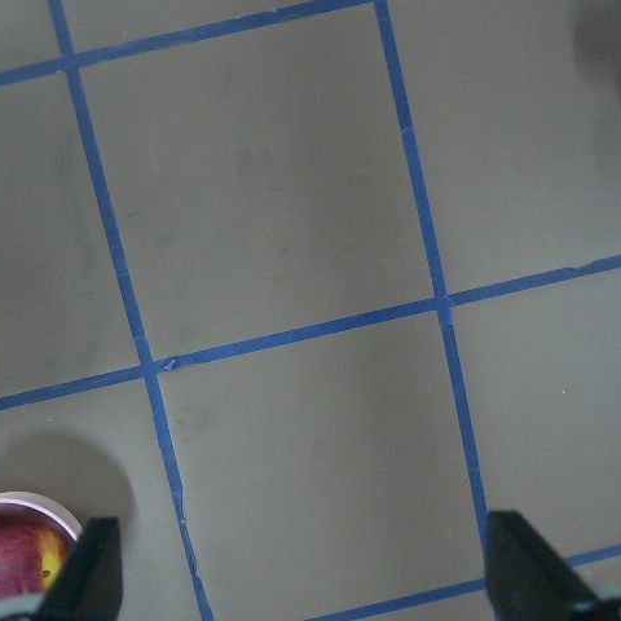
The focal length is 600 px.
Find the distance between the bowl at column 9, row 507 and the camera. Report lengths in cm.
Around 45.3cm

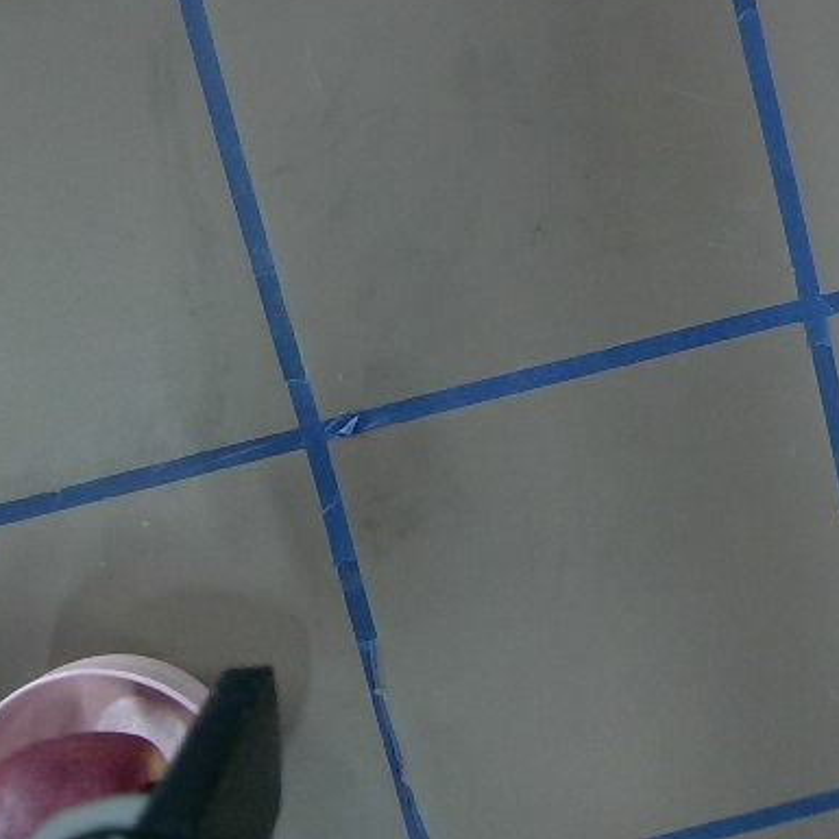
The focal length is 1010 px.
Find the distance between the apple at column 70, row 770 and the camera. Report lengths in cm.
Around 40.9cm

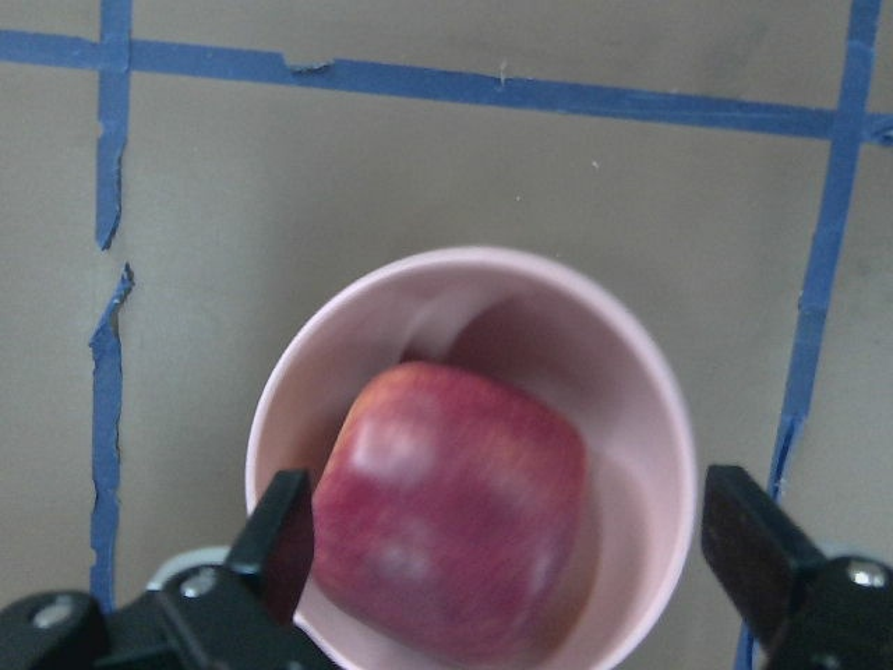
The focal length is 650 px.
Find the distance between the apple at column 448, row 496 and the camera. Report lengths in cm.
Around 16.8cm

